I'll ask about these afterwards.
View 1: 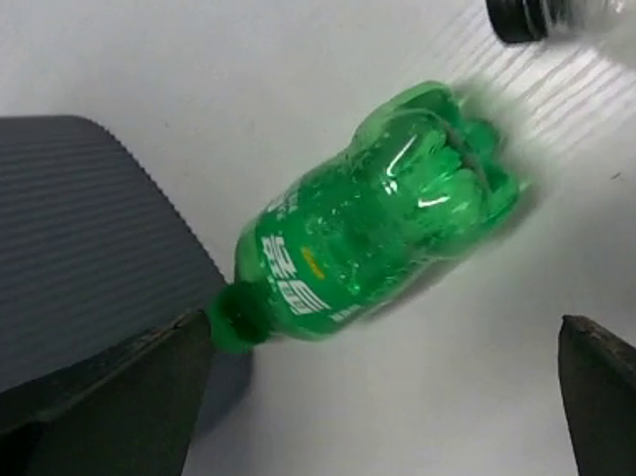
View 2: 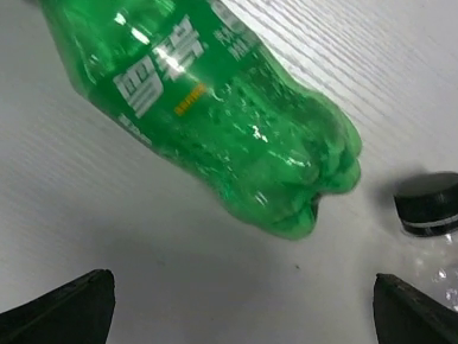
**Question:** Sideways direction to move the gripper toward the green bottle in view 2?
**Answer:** left

